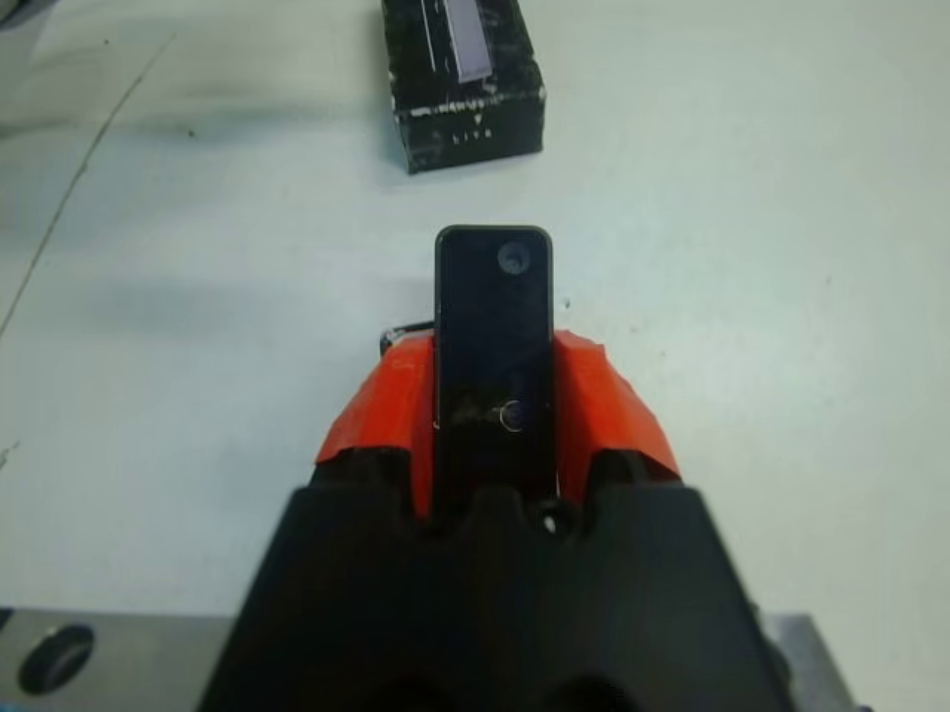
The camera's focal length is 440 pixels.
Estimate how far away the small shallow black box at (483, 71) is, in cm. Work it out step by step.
Physical size ≈ 5.2 cm
Endpoints: (391, 88), (534, 63)
Apparent size = √((534 - 391)² + (88 - 63)²) = 145 px
Distance = focal length · physical size / apparent size = 440 · 5.2 / 145 = 15.8 cm
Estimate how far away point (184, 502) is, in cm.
13.5
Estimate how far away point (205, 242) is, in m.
0.170
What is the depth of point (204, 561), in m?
0.128
